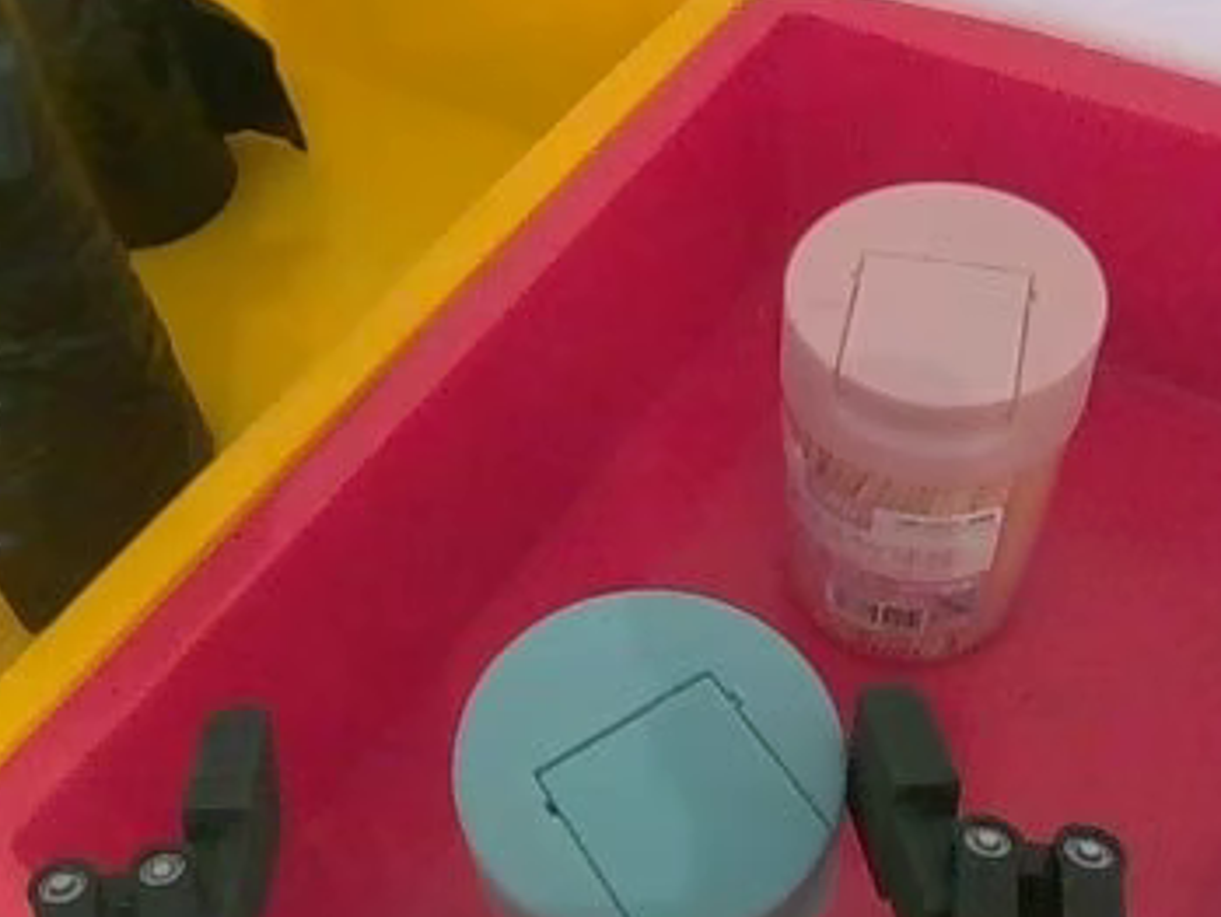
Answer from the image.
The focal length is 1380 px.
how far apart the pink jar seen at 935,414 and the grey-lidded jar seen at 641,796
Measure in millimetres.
76 mm
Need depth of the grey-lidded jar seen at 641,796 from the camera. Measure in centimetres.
16.9 cm
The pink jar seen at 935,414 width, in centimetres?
4.7 cm
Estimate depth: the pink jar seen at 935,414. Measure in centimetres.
20.5 cm
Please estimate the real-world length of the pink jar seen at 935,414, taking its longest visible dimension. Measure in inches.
3.4 in
